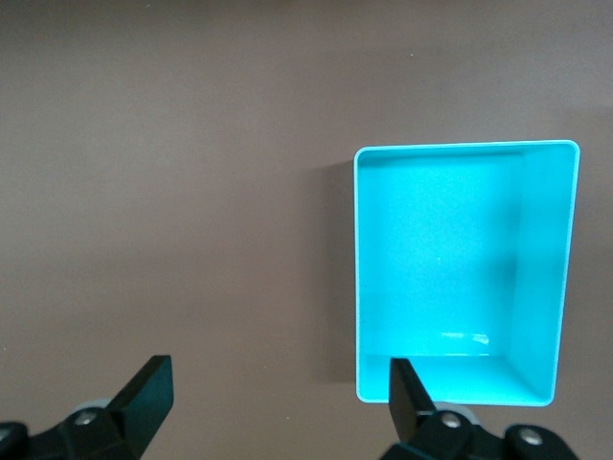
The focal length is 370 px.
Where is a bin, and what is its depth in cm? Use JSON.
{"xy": [464, 273], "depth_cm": 52.6}
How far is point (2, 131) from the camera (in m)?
0.553
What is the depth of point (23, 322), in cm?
60.8
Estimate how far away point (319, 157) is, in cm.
51.8
